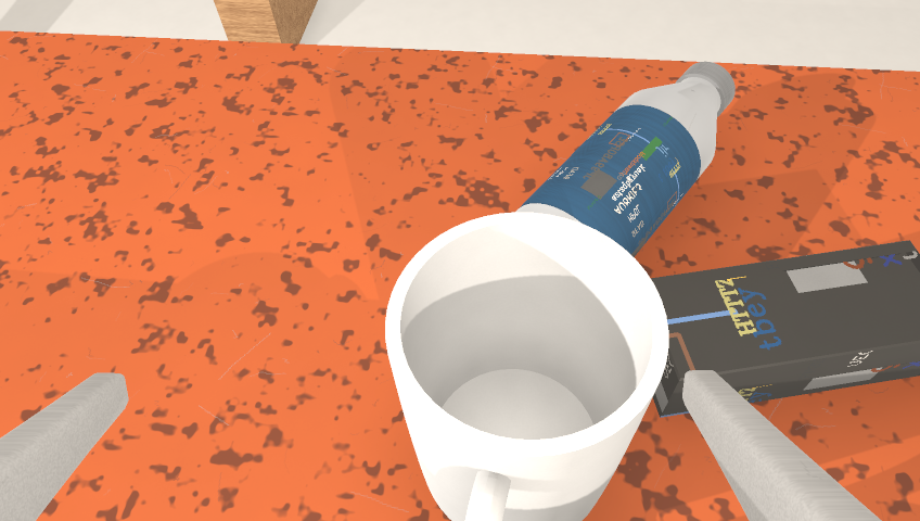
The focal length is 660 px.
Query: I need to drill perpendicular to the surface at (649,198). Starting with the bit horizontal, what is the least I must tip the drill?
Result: 40°
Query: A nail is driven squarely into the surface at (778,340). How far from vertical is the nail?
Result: 0°
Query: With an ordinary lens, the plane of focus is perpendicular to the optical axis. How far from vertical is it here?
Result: 54°
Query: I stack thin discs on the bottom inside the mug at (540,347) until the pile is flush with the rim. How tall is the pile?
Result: 9.9 cm
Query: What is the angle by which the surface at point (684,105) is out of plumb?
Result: 76°
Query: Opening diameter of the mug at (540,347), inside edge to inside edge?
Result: 7.3 cm
